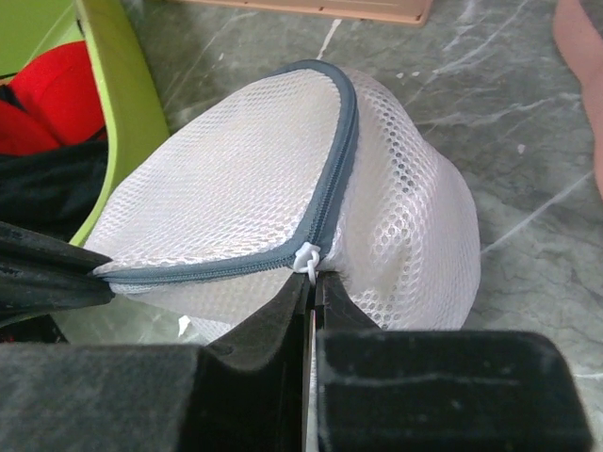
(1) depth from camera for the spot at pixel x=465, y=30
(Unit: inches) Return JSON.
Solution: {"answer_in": 9.7}
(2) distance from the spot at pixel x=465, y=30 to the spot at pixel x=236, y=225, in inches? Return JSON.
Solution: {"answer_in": 7.9}
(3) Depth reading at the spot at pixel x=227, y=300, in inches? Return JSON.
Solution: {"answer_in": 5.6}
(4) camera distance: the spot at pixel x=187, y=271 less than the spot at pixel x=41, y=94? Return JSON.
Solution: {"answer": true}
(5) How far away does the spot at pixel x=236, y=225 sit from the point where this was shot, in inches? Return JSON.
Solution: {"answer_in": 5.8}
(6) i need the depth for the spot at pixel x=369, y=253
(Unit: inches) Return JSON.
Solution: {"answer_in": 5.5}
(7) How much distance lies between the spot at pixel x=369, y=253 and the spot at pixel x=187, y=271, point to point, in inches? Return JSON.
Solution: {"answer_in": 2.5}
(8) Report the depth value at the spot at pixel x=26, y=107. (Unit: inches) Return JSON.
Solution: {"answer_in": 16.1}
